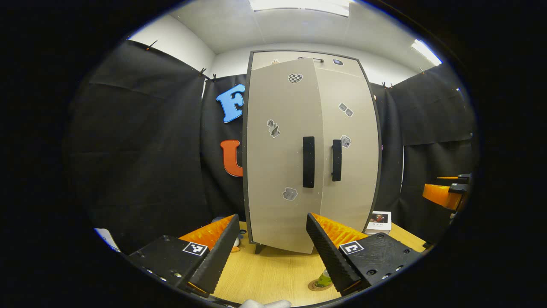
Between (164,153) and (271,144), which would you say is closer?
(271,144)

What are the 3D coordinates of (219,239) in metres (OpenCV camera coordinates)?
(-0.045, 0.079, 0.087)

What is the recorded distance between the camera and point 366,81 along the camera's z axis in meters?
0.39

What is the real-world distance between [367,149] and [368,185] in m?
0.15

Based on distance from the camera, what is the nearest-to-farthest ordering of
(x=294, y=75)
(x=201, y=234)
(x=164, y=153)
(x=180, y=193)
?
(x=201, y=234) < (x=294, y=75) < (x=164, y=153) < (x=180, y=193)

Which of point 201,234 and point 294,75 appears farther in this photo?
point 294,75

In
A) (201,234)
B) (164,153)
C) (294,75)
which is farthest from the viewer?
(164,153)

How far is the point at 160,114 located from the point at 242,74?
800mm

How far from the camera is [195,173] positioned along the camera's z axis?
0.91m

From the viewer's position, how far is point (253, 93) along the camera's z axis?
431mm

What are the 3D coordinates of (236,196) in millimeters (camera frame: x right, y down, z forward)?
(-294, 369, 1020)

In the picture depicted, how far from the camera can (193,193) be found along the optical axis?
0.87m

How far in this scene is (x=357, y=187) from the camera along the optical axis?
1.257ft

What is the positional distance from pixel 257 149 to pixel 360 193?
15.29 inches

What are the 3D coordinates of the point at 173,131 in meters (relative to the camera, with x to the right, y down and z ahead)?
(-0.647, -0.180, 0.708)

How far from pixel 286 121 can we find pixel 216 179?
867mm

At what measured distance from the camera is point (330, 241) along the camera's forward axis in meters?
0.08

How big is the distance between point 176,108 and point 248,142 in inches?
27.56

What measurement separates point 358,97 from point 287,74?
271mm

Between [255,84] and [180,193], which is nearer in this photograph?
[255,84]

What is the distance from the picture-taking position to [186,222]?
731mm

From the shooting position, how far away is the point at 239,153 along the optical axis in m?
1.02

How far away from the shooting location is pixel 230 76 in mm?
1009
